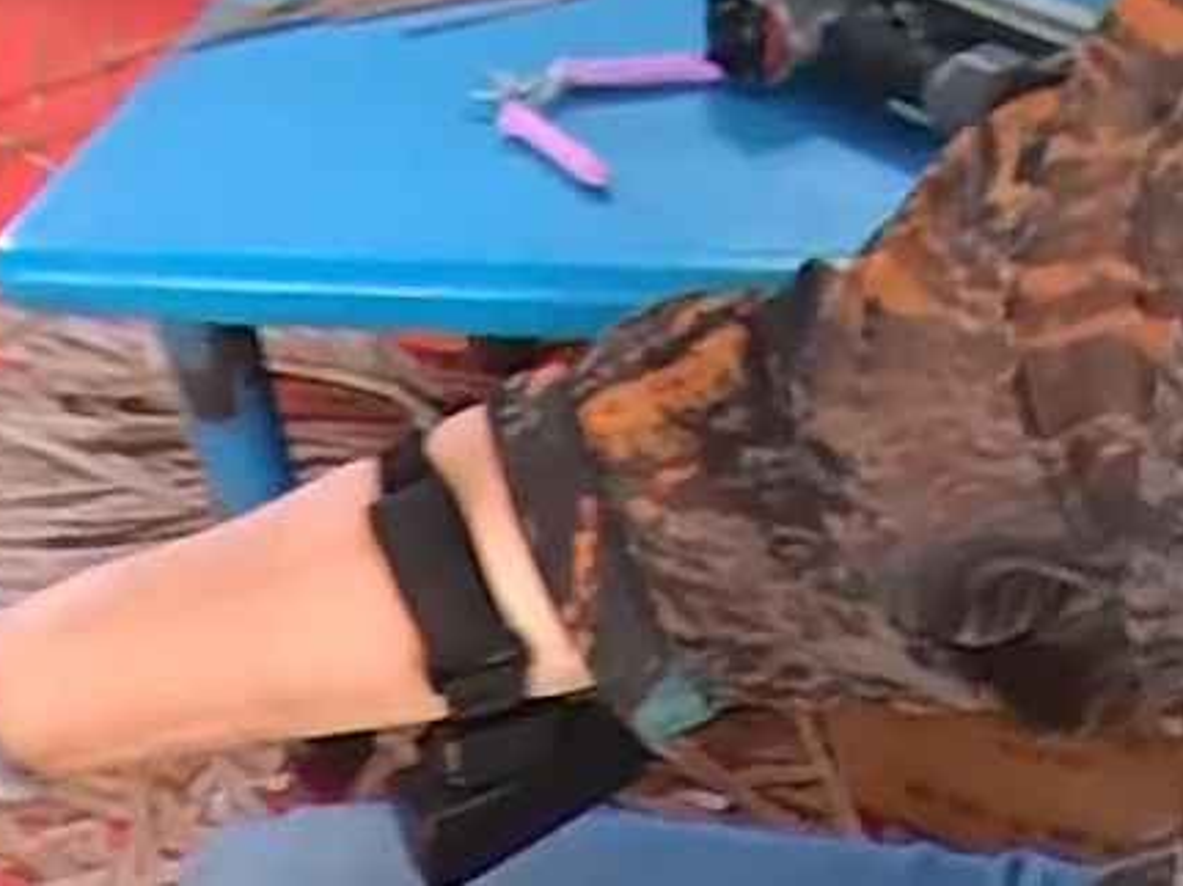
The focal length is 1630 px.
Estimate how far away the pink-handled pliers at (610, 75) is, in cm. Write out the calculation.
Edges: (488, 80), (724, 80)
Actual size parallel to the image plane ≈ 12.4 cm
Size in pixels = 724 - 488 = 236 px
Distance from the camera = focal length * actual size / size in pixels = 1630 * 12.4 / 236 = 85.6 cm
